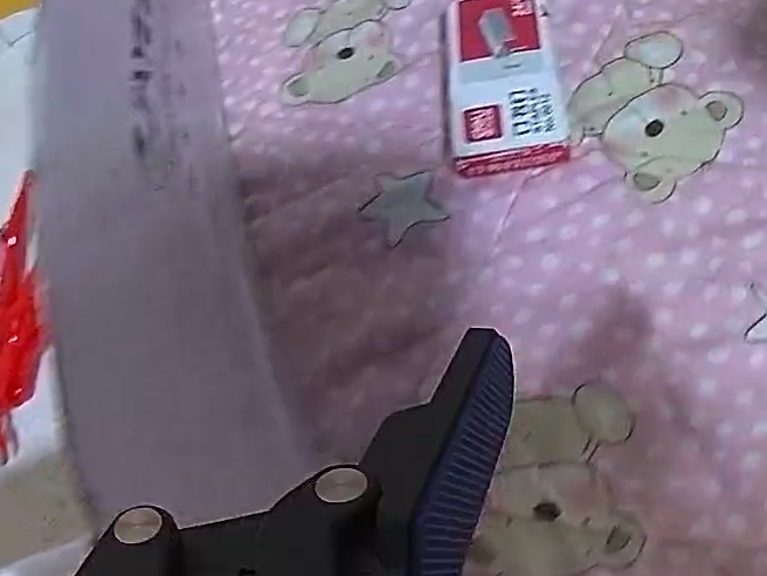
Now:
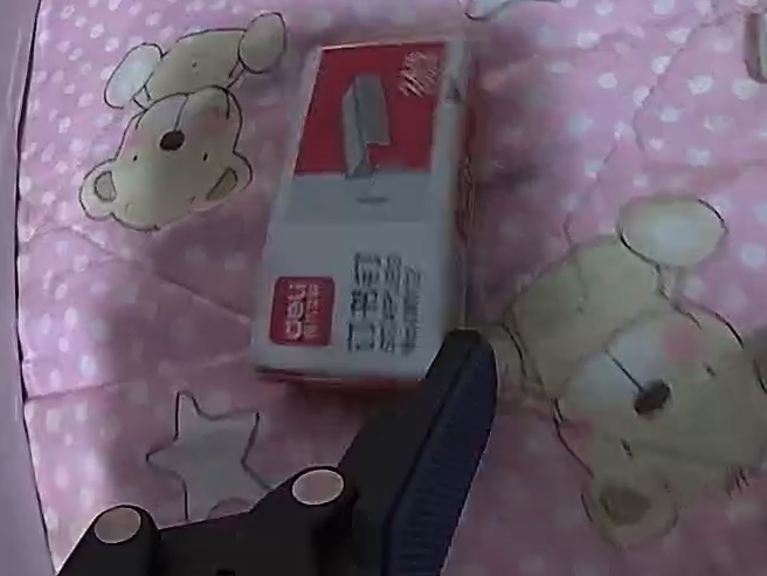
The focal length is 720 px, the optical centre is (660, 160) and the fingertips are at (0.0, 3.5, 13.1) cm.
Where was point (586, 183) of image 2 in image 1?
[603, 36]
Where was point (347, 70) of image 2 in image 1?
[479, 7]
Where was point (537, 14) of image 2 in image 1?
out of view
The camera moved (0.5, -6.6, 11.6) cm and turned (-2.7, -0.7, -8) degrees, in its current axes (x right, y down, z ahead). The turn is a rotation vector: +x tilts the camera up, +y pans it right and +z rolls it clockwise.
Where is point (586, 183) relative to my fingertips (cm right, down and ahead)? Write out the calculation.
In image 1: (603, 36)
Lens distortion: small
Without the rotation = (603, 36) rotated by (2.7, 0.7, 8) degrees = (632, -5)
Shift in y = -5 - 183 = -188 px
Pixels from centre = -5 - 160 = -165 px
Depth = (focal length * move down - pixels from centre * move ahead) / shift = (720 * (-6.6) - (-165) * 11.6) / (-188) = (-4752 - (-1914)) / (-188) = -2838 / (-188) = 15.1 cm
Right of the camera = (x - centre x) * depth / focal length = (586 - 660) * 15.1 / 720 = -1.6 cm
Down from the camera = (y - centre y) * depth / focal length = (183 - 160) * 15.1 / 720 = 0.5 cm
From the fingertips = (right, down, depth) - fingertips = (-1.6, 0.5, 15.1) - (0.0, 3.5, 13.1) = (-1.6, -3.0, 2.0) cm
Between the fingers? no
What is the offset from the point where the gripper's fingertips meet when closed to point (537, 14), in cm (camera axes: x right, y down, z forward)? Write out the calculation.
In image 1: out of view, so can't triangulate
Depth ≈ 16.5 cm
Right of the camera = (x - centre x) * depth / focal length = (537 - 660) * 16.5 / 720 = -2.8 cm
Down from the camera = (y - centre y) * depth / focal length = (14 - 160) * 16.5 / 720 = -3.3 cm
From the fingertips = (right, down, depth) - fingertips = (-2.8, -3.3, 16.5) - (0.0, 3.5, 13.1) = (-2.8, -6.8, 3.4) cm
Between the fingers? no
